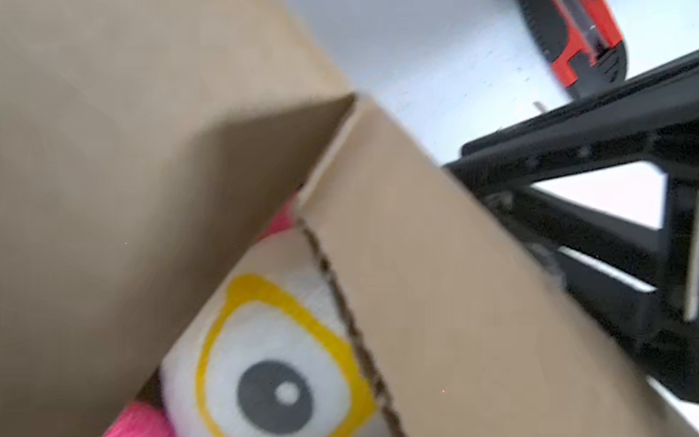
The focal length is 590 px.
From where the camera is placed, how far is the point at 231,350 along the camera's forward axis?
0.14 m

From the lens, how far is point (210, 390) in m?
0.14

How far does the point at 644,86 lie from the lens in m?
0.13

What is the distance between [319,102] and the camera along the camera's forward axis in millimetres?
98

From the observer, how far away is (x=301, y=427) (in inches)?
5.24

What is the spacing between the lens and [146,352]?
0.314 ft

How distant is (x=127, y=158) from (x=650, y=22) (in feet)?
0.99

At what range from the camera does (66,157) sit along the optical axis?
85mm

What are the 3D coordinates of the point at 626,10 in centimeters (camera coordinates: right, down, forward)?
(14.7, -10.3, 30.0)

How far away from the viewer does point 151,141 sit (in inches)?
3.47

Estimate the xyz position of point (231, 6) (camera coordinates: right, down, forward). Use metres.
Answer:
(-0.015, -0.027, 0.088)

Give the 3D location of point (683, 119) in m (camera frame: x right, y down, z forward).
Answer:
(0.063, -0.018, 0.104)

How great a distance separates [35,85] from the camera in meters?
0.08
